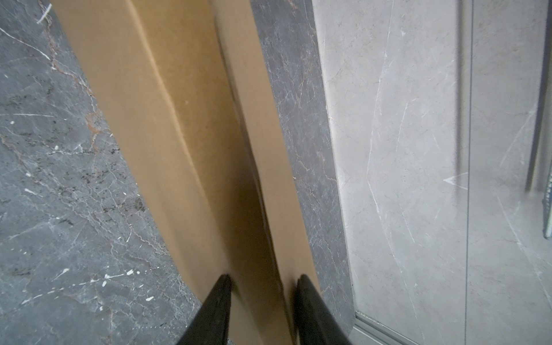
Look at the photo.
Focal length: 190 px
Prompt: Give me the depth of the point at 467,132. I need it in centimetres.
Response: Roughly 32.9 cm from the viewpoint.

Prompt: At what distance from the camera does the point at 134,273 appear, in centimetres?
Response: I'd estimate 19.9 cm.

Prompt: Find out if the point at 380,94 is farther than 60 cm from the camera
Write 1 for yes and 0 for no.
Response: 0

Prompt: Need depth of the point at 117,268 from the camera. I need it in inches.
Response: Maybe 7.4 in.

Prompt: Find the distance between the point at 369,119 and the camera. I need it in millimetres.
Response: I'd say 421 mm.

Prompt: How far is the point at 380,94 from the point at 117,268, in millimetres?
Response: I get 489 mm.

